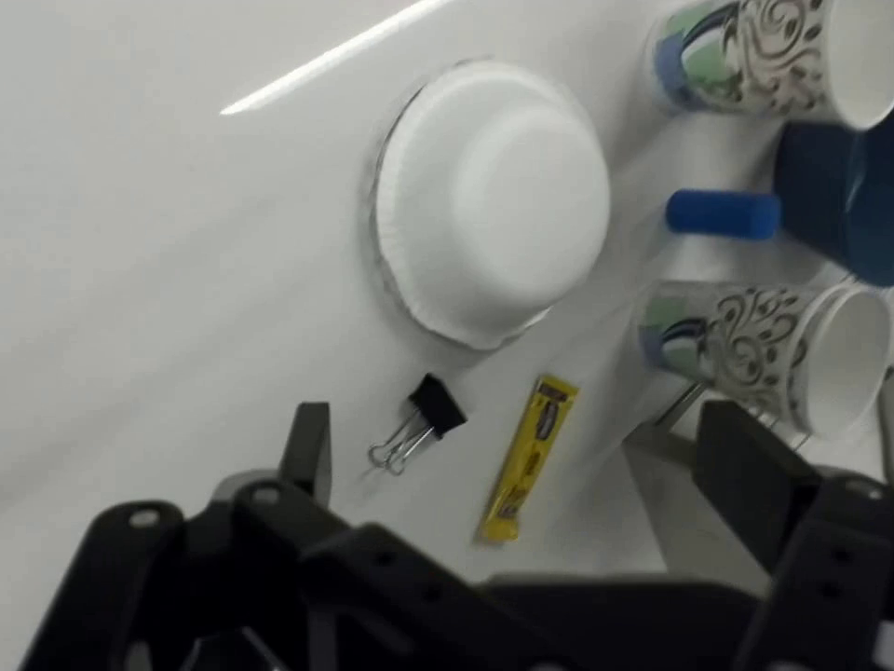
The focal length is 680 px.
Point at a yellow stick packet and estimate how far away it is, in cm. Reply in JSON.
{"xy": [523, 466], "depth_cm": 42.2}
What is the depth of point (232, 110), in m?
0.285
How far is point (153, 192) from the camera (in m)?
0.276
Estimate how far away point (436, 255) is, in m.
0.324
